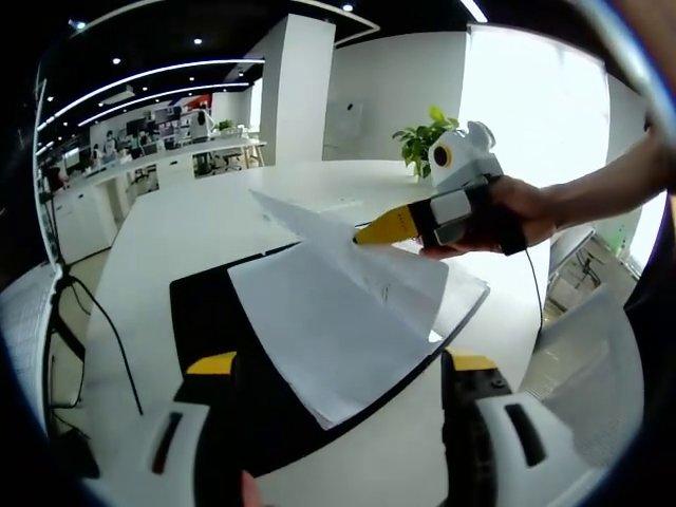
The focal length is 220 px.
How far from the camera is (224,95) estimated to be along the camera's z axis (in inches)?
197.13

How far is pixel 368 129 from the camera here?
2.912 meters

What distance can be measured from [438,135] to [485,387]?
3.147 feet

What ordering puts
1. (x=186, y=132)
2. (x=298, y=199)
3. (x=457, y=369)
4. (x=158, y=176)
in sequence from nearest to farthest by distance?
1. (x=457, y=369)
2. (x=298, y=199)
3. (x=158, y=176)
4. (x=186, y=132)

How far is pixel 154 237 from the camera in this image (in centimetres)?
41.0

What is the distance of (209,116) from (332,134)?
102.28 inches

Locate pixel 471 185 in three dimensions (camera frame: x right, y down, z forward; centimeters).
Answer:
(11.7, -6.1, 16.8)

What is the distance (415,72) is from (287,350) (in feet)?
10.585

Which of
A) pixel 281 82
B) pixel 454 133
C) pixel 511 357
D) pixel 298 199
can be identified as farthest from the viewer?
pixel 281 82

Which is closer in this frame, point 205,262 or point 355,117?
point 205,262

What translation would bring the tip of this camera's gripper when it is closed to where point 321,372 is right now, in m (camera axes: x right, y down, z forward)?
(-0.025, 0.072, 0.103)

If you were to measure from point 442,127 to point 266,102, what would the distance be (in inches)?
103.03

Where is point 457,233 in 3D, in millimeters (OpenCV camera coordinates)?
(103, -17, 177)

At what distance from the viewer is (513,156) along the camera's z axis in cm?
164.6

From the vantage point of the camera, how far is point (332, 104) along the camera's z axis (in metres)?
3.116

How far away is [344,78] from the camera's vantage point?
2.822 meters

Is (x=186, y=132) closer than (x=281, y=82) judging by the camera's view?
No

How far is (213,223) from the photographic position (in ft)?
1.579

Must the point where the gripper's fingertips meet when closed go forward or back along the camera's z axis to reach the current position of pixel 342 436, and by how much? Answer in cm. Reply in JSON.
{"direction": "forward", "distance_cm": 4.4}

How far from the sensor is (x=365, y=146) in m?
3.063

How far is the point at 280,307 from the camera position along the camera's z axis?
0.291 m

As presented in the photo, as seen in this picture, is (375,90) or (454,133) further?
(375,90)

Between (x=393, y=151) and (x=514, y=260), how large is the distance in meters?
2.714

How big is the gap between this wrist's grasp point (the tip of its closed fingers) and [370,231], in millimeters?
97

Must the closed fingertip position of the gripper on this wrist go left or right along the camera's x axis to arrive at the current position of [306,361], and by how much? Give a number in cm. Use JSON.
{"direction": "left", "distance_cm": 4.2}

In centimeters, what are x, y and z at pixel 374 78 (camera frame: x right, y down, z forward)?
(48.9, -254.8, 249.1)

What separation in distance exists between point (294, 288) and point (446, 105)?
280.1cm
